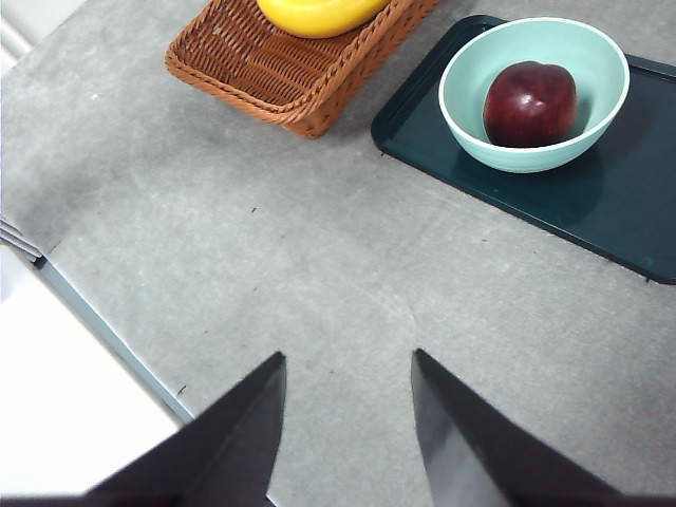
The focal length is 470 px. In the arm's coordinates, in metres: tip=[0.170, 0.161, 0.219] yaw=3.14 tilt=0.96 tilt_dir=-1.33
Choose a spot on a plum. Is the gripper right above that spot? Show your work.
Plum: pixel (529, 101)
Going straight down, the gripper lands at: (453, 468)
Gap right in the image ≈ 0.083 m
Gap up in the image ≈ 0.212 m
Image right, in the arm's axes = (cos(yaw), sin(yaw)) = (cos(3.14), sin(3.14)) = (-1.000, 0.002)
Image up, in the arm's axes = (-sin(yaw), cos(yaw)) = (-0.002, -1.000)
Move = gap right × image right + gap up × image up = 0.083 × (-1.000, 0.002) + 0.212 × (-0.002, -1.000) = (-0.083, -0.212) m
Target = tip + move = (0.170, 0.161) + (-0.083, -0.212) = (0.087, -0.051) m
Distance to move = √((-0.083)² + (-0.212)²) = 0.228 m
Lined up (within 0.02 m)? 0.228 ≥ 0.02, so no
